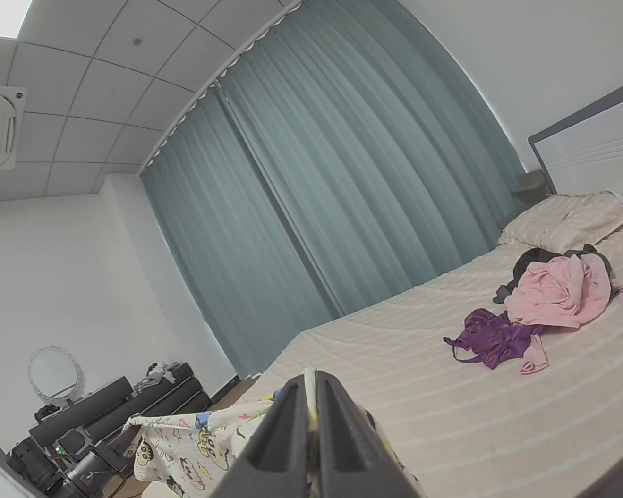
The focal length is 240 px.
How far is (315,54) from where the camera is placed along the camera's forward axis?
1.69 meters

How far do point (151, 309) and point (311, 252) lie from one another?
1.90 meters

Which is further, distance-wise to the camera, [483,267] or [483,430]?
[483,267]

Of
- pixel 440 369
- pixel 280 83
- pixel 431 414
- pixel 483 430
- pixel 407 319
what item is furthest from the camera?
pixel 280 83

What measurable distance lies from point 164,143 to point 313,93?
193.2 cm

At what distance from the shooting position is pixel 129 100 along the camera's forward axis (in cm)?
170.6

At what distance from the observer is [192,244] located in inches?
98.97

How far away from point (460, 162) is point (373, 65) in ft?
3.17

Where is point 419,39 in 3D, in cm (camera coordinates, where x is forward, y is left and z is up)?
(139.0, -81.3, 156.1)

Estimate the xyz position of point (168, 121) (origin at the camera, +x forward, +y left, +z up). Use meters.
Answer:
(2.292, 1.585, 1.431)

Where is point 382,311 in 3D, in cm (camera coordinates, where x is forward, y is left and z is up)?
(136.9, -41.2, -36.1)

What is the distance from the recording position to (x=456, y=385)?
0.53 meters

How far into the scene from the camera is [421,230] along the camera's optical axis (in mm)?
1650

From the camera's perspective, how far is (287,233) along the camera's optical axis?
80.57 inches

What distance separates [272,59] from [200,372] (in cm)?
316.5

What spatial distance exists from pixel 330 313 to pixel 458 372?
146.8 centimetres

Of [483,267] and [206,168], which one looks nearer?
[483,267]

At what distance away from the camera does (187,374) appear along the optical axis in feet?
7.15

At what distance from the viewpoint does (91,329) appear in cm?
188.8

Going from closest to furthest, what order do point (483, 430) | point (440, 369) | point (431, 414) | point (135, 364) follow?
point (483, 430), point (431, 414), point (440, 369), point (135, 364)

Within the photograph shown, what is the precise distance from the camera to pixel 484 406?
41.8cm

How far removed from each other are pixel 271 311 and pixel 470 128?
2206 mm

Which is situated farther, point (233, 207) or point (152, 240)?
point (152, 240)
